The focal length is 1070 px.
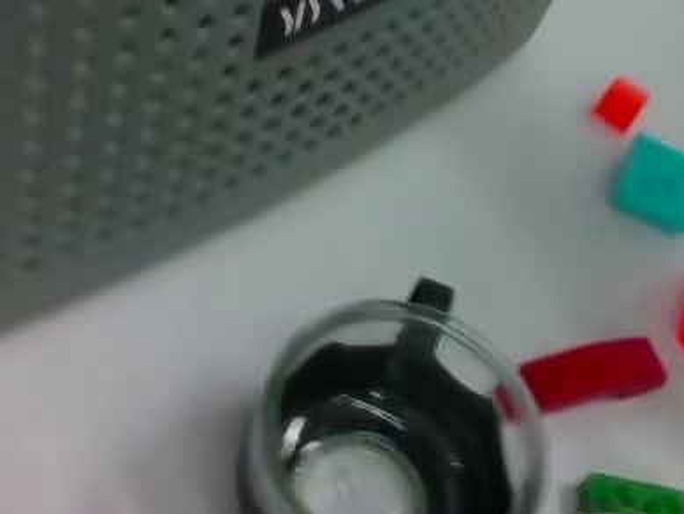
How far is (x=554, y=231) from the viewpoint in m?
0.383

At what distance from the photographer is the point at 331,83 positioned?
30.6 cm

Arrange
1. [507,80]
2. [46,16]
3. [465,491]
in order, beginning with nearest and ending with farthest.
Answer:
[46,16]
[465,491]
[507,80]

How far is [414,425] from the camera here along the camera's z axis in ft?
1.018

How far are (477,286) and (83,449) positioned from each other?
0.456 feet

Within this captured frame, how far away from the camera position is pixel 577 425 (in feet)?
1.113

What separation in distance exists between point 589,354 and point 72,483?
16.1 cm

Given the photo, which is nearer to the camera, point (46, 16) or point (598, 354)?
point (46, 16)

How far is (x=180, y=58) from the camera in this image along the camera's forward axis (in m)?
0.248

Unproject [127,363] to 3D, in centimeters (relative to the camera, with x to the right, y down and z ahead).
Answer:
(-6.2, 3.0, 31.2)

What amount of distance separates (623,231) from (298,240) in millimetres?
124

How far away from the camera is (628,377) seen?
341 mm

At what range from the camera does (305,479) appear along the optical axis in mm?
298

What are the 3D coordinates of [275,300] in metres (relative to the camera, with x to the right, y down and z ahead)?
(-0.021, 0.013, 0.337)

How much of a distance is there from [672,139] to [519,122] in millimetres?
66

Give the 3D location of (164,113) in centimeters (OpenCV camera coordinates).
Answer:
(-4.3, -3.5, 26.2)

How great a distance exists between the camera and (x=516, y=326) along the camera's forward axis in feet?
1.165

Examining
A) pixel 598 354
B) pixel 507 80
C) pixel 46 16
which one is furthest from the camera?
pixel 507 80

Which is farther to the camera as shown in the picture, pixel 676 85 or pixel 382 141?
pixel 676 85

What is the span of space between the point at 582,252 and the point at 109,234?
0.569ft

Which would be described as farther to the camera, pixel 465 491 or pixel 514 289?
pixel 514 289

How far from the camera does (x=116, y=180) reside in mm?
273

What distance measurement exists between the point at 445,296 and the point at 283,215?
0.072 metres
